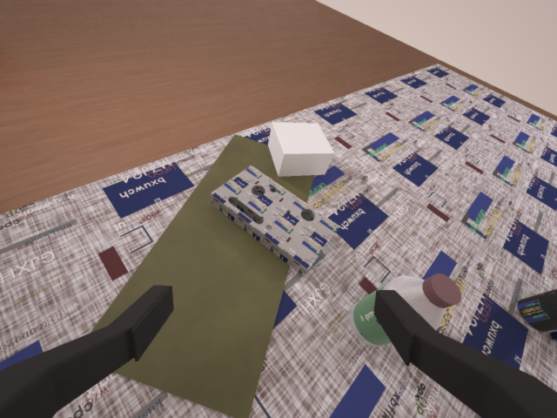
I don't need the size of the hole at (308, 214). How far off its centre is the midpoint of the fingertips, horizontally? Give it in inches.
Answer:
8.9
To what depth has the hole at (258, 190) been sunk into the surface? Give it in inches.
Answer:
0.7
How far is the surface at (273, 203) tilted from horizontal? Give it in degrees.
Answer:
0
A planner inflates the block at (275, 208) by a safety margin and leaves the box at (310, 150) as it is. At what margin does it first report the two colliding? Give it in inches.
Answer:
1.6
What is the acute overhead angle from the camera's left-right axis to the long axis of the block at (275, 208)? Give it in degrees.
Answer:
37
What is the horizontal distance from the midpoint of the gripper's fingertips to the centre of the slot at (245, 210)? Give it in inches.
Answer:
7.9
